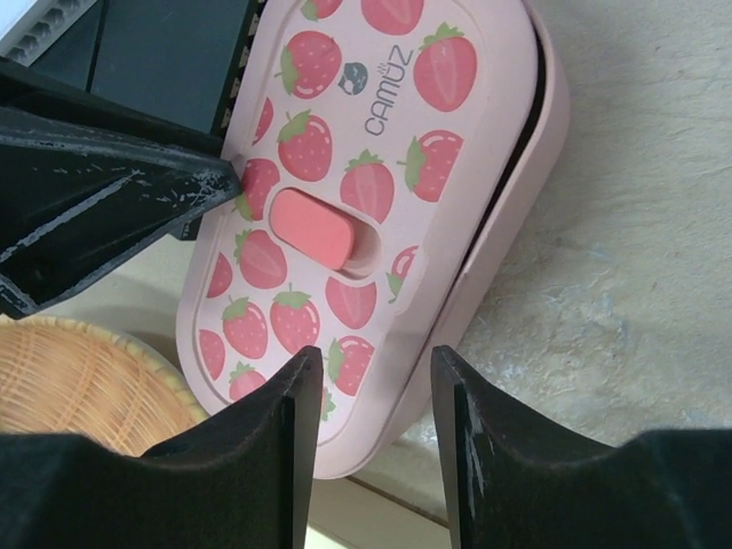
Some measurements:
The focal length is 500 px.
Tell me: pixel (231,200) or pixel (144,144), which is nearer the camera?
[A] pixel (144,144)
[B] pixel (231,200)
Answer: A
Please estimate how far pixel (263,46) lies from pixel (144,144).
[A] 5.4 centimetres
[B] 10.4 centimetres
Answer: A
Tell me how far into the scene pixel (264,135) sits, measured from the camera.
[A] 10.6 centimetres
[B] 17.9 centimetres
[C] 6.2 centimetres
[D] 3.7 centimetres
Answer: B
Camera-to-pixel (261,214) range?
[A] 7.7 centimetres
[B] 5.0 centimetres
[C] 11.8 centimetres
[D] 18.2 centimetres
Answer: D
distance camera pixel (569,55)
[A] 29.5 centimetres
[B] 17.7 centimetres
[C] 49.2 centimetres
Answer: B
Guess how far pixel (540,392) is from the lens.
[A] 11.4 centimetres
[B] 18.9 centimetres
Answer: B
